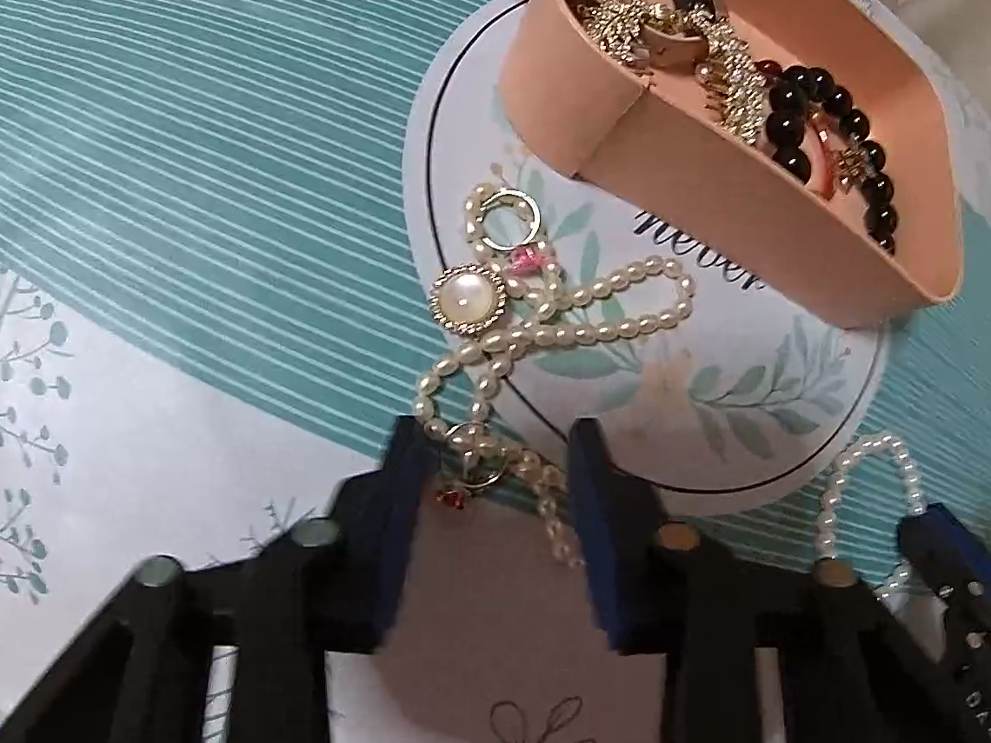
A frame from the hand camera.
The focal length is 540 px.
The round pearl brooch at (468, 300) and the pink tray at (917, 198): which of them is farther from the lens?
The pink tray is further.
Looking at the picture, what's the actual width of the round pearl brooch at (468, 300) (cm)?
Probably around 2.1cm.
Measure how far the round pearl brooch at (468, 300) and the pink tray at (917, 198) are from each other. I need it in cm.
Looks like 19.1cm.
